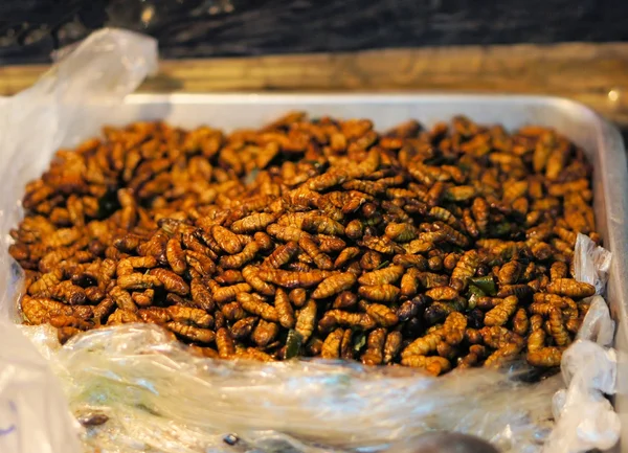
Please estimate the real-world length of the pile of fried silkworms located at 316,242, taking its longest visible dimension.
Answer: Looks like 13.4 inches.
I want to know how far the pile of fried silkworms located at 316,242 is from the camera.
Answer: It's roughly 21.8 inches from the lens.
